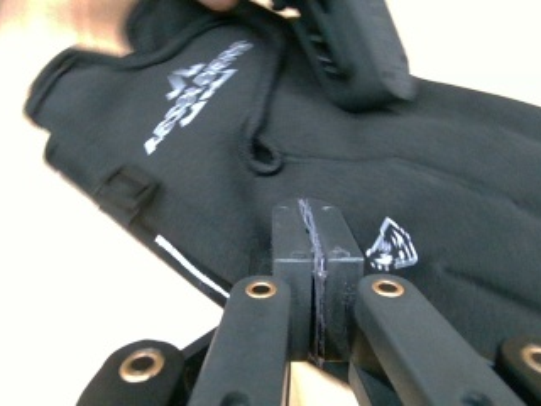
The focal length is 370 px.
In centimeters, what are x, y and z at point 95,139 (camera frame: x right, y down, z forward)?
(-7.1, -2.6, 14.8)

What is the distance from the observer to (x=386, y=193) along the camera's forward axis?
134 mm

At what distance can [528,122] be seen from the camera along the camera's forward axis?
14.3cm

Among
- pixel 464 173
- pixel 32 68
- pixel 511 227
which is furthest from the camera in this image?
pixel 32 68

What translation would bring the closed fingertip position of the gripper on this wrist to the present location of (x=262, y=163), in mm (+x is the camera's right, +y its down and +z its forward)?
(-12, -21, 26)

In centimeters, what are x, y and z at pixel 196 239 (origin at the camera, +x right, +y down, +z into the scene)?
(-2.4, 1.2, 12.0)

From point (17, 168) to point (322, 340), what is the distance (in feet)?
0.467

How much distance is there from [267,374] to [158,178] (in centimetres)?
9.9

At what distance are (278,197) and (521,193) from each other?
88 millimetres

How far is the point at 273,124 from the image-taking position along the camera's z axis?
146mm

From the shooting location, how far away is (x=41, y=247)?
0.136 m

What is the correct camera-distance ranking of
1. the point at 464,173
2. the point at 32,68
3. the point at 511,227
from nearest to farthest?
the point at 511,227, the point at 464,173, the point at 32,68

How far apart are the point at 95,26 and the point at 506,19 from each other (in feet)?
0.664

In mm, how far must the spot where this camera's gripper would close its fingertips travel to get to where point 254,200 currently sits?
24

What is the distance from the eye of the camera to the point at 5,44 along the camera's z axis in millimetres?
185

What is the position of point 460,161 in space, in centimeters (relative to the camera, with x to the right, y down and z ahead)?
(7.5, -1.6, 14.4)

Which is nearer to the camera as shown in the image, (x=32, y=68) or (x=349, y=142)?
(x=349, y=142)

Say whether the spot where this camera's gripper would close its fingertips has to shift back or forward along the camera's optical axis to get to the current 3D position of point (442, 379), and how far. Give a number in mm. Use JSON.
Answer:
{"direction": "back", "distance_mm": 66}

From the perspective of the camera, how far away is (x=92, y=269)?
132 millimetres

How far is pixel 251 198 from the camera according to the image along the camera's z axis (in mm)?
130

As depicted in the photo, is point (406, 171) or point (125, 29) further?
point (125, 29)

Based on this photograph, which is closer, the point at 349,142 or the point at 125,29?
the point at 349,142

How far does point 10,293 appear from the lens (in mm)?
129

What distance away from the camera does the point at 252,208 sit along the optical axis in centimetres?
12.8

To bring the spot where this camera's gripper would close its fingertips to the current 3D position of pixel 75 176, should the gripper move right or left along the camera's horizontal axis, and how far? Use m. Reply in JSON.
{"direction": "left", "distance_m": 0.083}
